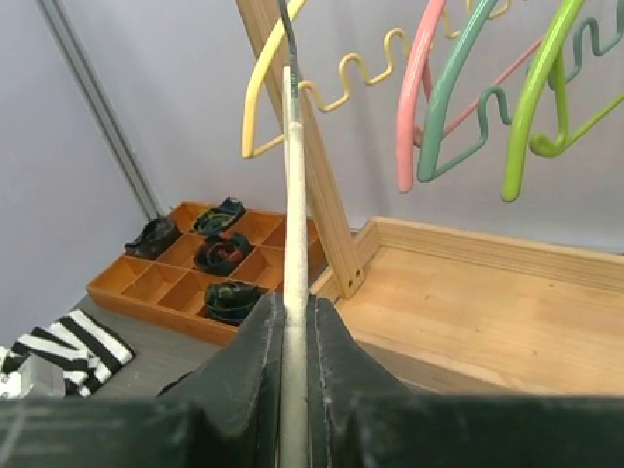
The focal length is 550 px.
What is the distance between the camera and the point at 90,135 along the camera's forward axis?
1037 millimetres

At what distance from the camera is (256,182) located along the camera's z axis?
100.2 centimetres

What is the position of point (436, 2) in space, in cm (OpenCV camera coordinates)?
(7.2, -13.5, 32.3)

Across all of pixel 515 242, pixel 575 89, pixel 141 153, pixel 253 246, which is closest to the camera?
pixel 575 89

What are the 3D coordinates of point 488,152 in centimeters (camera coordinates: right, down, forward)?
(24.6, -11.4, 77.5)

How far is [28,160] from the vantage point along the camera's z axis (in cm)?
94.0

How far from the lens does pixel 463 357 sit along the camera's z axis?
662mm

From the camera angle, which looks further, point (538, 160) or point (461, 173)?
point (461, 173)

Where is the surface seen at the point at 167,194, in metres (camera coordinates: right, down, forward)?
(-0.297, -0.081, 1.136)

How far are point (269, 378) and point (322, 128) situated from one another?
80.4 cm

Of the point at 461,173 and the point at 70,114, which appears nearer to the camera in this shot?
the point at 461,173

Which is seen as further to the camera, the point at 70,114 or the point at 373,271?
the point at 70,114

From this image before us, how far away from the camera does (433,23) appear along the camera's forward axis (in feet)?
1.049

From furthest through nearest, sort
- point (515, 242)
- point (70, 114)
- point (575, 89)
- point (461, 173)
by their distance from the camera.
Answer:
point (70, 114) → point (461, 173) → point (515, 242) → point (575, 89)

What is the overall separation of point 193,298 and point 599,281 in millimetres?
583

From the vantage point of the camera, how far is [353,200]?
935 millimetres

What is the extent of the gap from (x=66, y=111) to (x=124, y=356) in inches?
18.57

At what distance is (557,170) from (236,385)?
75.3cm

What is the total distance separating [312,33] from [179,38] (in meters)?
0.237

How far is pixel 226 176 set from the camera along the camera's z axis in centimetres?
102.5

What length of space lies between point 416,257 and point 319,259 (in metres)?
0.151

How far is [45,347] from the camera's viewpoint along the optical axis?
0.853m

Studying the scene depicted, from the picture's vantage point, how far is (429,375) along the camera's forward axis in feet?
2.051
